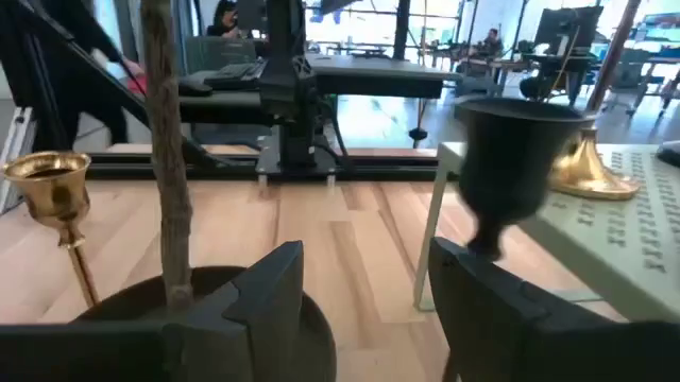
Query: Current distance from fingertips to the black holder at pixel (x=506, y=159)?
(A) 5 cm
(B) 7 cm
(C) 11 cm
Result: A
